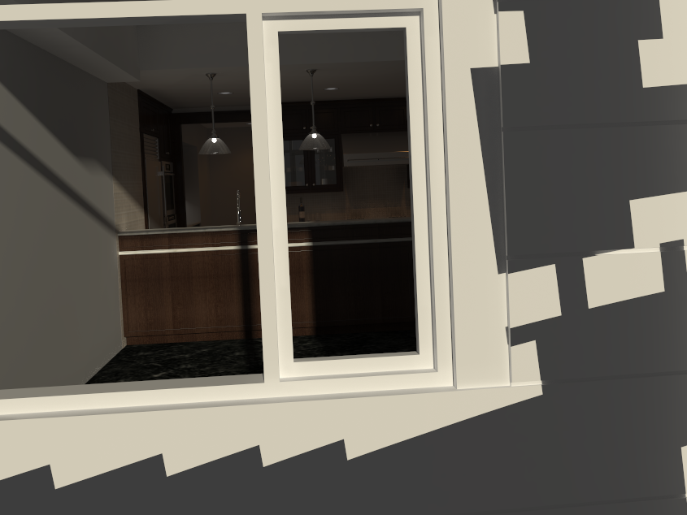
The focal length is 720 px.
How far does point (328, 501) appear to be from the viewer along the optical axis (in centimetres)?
304

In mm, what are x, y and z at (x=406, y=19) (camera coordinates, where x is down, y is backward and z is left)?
(-1013, -3004, -271)

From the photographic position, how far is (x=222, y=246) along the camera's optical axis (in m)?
6.80

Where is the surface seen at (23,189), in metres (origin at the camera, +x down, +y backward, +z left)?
(-0.43, -4.46, 2.01)

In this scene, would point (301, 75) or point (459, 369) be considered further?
point (301, 75)

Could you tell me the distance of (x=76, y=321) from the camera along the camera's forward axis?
5425mm

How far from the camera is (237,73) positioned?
274 inches

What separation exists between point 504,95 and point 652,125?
2.16ft

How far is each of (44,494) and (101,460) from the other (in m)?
0.26

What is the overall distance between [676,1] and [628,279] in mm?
1185

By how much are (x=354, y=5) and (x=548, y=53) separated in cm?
83

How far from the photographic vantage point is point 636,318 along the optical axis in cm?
309

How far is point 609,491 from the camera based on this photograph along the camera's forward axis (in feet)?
10.4

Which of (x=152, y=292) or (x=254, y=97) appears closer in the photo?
(x=254, y=97)

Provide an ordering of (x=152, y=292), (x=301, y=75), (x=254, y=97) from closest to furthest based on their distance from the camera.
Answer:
(x=254, y=97) → (x=152, y=292) → (x=301, y=75)

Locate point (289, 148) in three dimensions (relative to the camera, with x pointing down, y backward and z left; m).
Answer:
(-1.50, -9.73, 0.73)

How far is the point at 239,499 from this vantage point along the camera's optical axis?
300 centimetres

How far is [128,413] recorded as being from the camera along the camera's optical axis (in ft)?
9.61

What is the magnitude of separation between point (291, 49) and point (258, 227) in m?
4.03

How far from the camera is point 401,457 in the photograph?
305 centimetres

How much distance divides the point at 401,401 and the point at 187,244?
4.20m

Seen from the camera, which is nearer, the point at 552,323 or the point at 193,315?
the point at 552,323

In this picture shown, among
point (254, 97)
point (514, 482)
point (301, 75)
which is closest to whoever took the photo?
point (254, 97)
